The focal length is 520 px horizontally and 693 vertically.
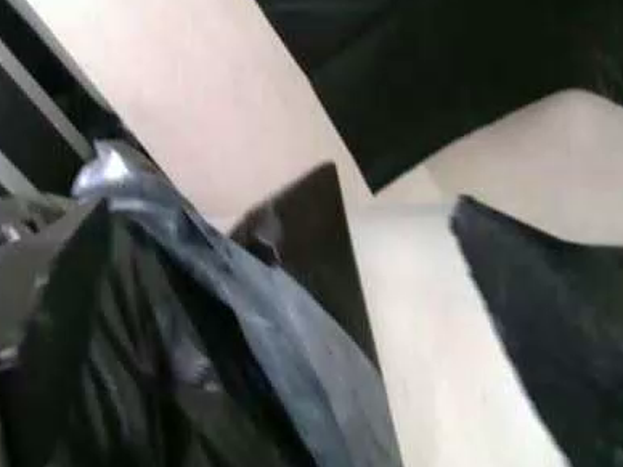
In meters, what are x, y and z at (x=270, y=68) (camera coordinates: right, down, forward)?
(-0.046, -0.135, 0.562)

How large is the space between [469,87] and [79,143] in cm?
106.1

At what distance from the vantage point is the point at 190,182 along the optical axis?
834 mm

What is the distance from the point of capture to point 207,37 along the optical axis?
571 millimetres

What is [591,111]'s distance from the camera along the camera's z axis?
1.445 ft

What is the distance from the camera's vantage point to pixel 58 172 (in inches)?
47.27

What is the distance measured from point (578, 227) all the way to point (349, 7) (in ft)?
0.952

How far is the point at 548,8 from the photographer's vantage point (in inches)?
14.89

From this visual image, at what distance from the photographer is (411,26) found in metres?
0.406

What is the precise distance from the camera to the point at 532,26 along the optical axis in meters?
0.394

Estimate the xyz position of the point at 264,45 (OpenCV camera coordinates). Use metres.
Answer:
(-0.051, -0.148, 0.543)

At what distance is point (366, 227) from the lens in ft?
2.290

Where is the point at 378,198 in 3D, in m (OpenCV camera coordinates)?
(0.077, -0.032, 0.647)

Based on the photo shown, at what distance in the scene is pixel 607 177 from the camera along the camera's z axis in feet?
1.573
